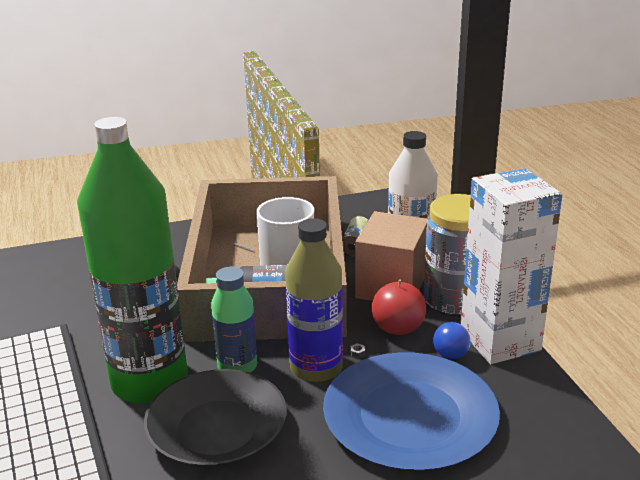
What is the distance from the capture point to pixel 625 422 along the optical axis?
6.876ft

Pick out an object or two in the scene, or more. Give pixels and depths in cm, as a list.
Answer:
- bottle (314, 306): 90.0 cm
- box (390, 253): 104.6 cm

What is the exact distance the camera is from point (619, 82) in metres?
4.049

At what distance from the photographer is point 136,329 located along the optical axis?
876 mm

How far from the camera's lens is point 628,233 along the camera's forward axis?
9.607ft

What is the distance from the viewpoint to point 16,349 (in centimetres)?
98.7

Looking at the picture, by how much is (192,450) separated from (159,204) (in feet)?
0.824

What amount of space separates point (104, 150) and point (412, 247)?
1.333ft

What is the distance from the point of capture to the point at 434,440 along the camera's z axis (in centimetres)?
85.8

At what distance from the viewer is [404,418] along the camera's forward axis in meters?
0.888

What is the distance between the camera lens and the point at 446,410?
0.897 metres

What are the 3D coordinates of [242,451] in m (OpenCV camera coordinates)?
(-0.077, 0.211, 0.838)

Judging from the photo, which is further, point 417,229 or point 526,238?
point 417,229

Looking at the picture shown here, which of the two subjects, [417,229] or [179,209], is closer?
[417,229]

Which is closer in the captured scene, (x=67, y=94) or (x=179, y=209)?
(x=179, y=209)

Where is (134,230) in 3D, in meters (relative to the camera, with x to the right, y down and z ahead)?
(-0.181, -0.009, 0.822)

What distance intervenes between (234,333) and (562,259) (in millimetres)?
2059

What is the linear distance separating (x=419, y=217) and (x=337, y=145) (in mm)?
2567
